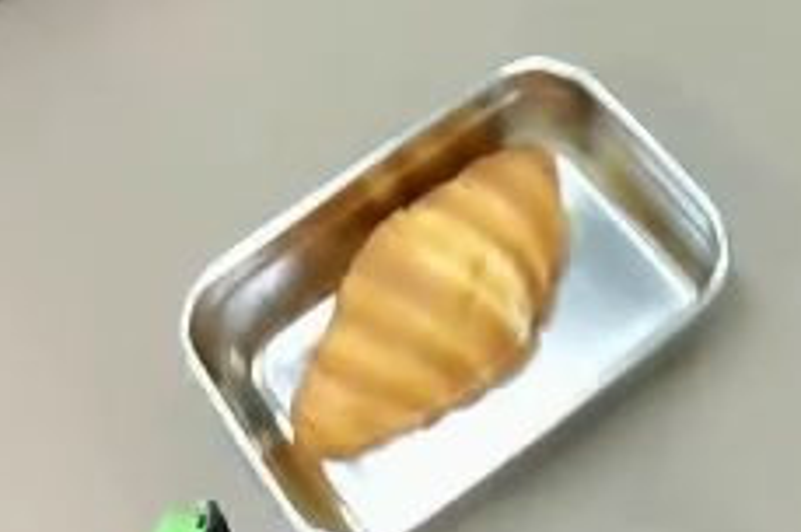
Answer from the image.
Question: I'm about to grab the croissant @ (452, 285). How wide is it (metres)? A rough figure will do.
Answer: 0.07 m

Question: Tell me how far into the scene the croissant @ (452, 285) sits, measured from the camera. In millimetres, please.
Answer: 459 mm

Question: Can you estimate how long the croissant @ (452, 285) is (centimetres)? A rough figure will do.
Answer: 12 cm

